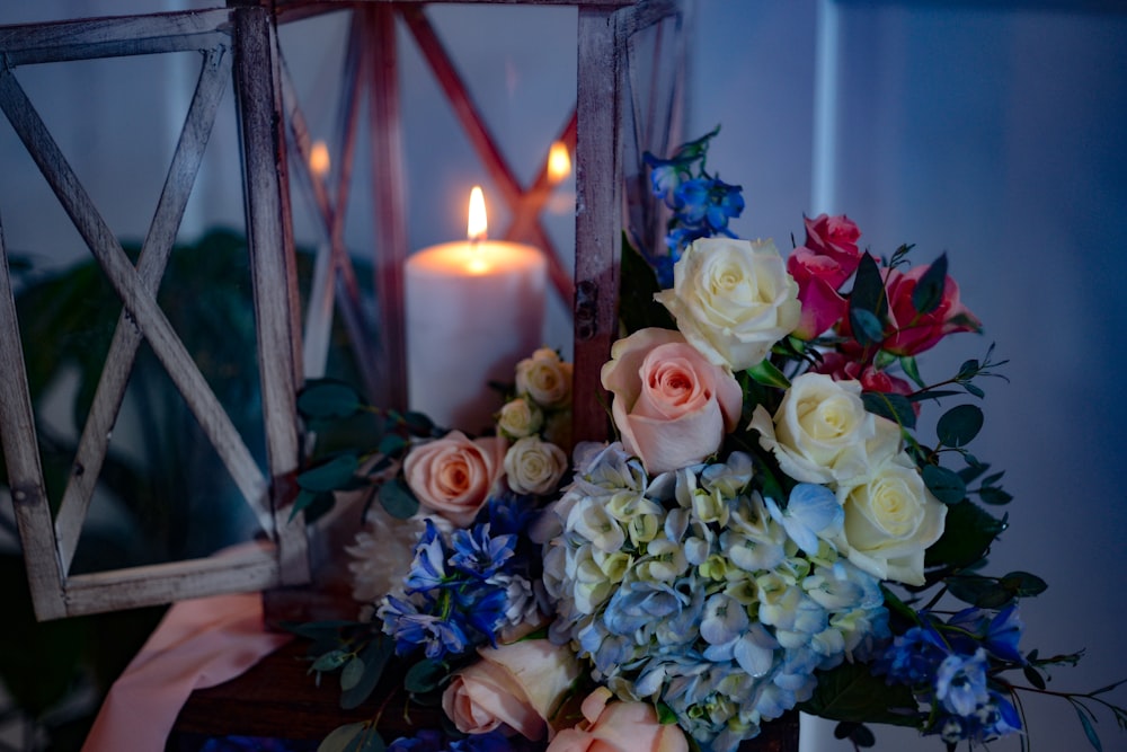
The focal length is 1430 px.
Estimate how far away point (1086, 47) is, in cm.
73.3
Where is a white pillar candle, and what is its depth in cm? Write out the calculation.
Pixel: (470, 324)
Endpoints: (443, 425), (477, 191)
Size in the image = √((477 - 443)² + (425 - 191)²) = 236 px
True size ≈ 13.3 cm
Distance = focal length × true size / size in the image = 1430 × 13.3 / 236 = 80.6 cm
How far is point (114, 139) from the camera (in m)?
0.74
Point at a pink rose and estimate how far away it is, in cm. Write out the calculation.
Pixel: (670, 399)
Endpoints: (623, 339), (710, 453)
Size in the image = √((710 - 623)² + (453 - 339)²) = 143 px
True size ≈ 6.3 cm
Distance = focal length × true size / size in the image = 1430 × 6.3 / 143 = 63.0 cm
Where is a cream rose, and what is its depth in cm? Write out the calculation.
Pixel: (733, 300)
Endpoints: (679, 261), (784, 336)
Size in the image = √((784 - 679)² + (336 - 261)²) = 129 px
True size ≈ 5.6 cm
Distance = focal length × true size / size in the image = 1430 × 5.6 / 129 = 62.1 cm
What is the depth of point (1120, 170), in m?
0.73
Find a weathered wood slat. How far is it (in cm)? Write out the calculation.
Pixel: (271, 274)
Endpoints: (253, 8), (293, 581)
Size in the image = √((293 - 253)² + (581 - 8)²) = 574 px
True size ≈ 28.5 cm
Distance = focal length × true size / size in the image = 1430 × 28.5 / 574 = 71.0 cm
